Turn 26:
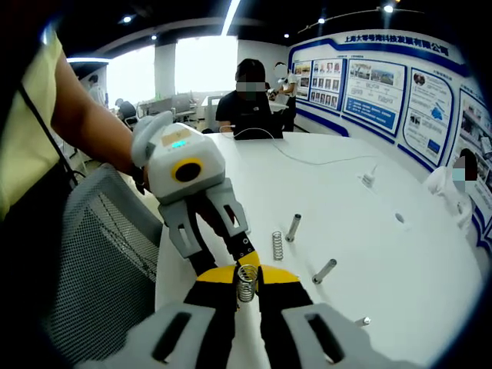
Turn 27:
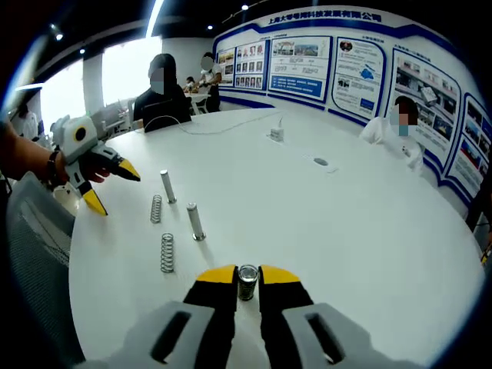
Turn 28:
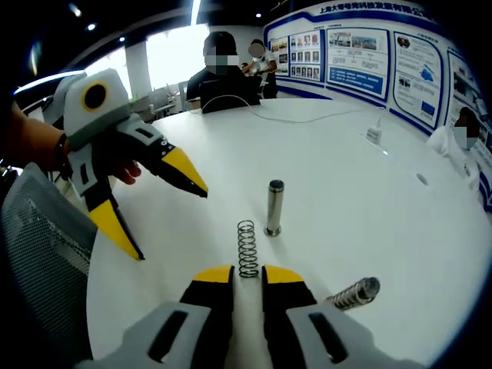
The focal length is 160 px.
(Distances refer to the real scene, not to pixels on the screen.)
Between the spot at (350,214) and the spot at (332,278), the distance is 3 inches.
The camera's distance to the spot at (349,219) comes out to 6 inches.
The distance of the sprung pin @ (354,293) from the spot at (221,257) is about 4 inches.
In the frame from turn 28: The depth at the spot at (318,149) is 11 inches.
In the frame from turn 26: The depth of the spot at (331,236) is 11 inches.
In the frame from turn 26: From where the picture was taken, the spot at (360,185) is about 17 inches away.
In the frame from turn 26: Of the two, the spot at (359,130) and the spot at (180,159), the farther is the spot at (359,130).
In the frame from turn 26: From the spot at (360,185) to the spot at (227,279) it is 21 inches.
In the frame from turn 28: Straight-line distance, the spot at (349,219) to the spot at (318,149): 7 inches.
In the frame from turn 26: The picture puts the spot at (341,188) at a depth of 16 inches.
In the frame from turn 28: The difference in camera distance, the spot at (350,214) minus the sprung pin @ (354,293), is 4 inches.
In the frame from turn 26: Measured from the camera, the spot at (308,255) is 10 inches away.
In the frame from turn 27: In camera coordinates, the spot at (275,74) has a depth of 89 inches.
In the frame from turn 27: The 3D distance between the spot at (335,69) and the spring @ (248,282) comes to 94 inches.
